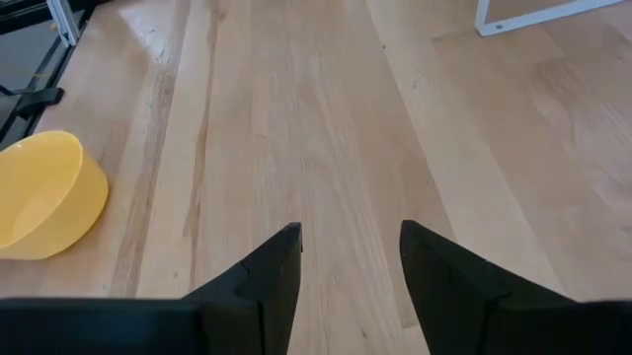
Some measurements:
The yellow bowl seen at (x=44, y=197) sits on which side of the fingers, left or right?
left
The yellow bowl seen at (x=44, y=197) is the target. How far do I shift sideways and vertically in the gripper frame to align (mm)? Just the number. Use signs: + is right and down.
-278, 71
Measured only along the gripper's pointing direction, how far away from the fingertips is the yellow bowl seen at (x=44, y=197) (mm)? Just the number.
187
